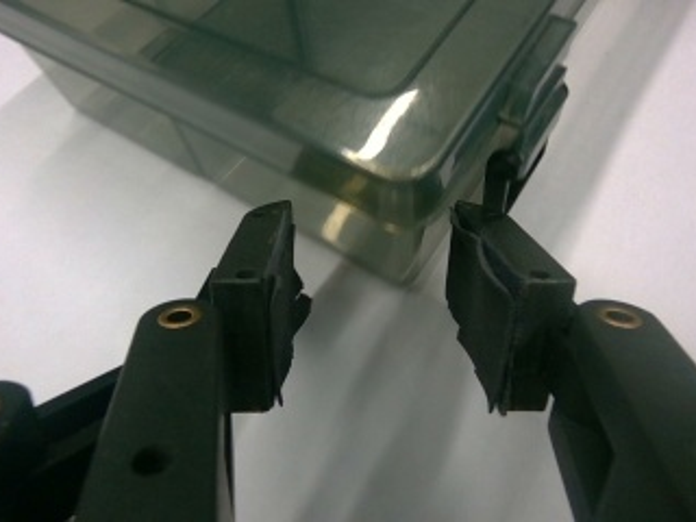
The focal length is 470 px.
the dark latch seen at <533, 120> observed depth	0.10 metres
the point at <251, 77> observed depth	0.09 metres
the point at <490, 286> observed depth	0.07 metres
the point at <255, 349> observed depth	0.07 metres
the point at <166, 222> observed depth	0.13 metres
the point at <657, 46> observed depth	0.15 metres
